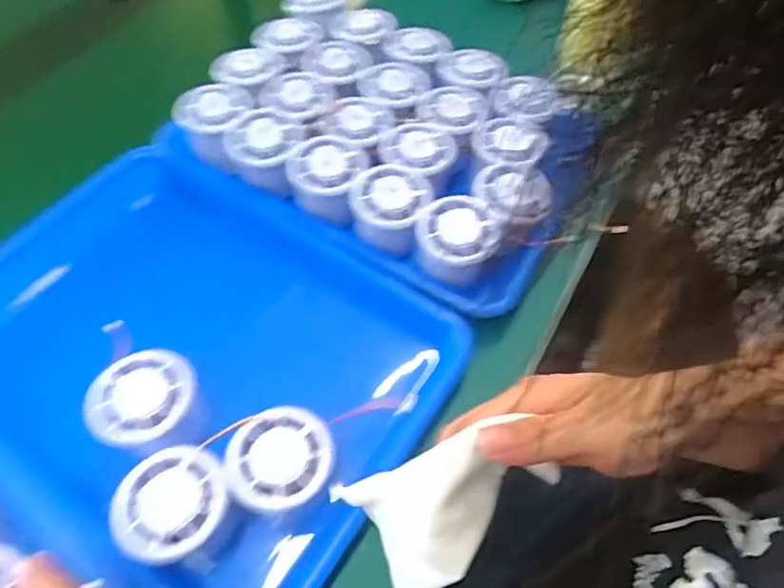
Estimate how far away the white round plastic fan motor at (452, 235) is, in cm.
42.7
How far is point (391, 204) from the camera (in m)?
0.42
